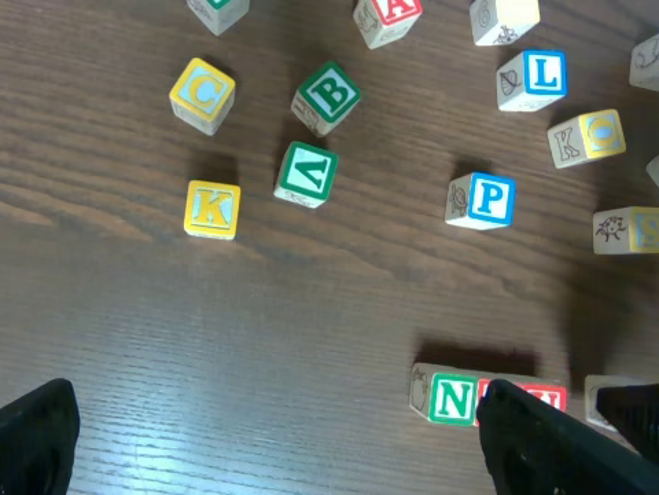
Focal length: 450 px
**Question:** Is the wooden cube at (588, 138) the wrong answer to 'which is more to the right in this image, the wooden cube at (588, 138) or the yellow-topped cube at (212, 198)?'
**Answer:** no

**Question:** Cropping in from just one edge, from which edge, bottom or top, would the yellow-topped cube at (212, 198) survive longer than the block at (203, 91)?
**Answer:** top

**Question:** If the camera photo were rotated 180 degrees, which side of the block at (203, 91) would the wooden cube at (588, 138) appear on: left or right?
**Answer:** left

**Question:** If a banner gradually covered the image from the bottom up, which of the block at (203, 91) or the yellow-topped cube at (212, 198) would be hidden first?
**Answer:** the yellow-topped cube

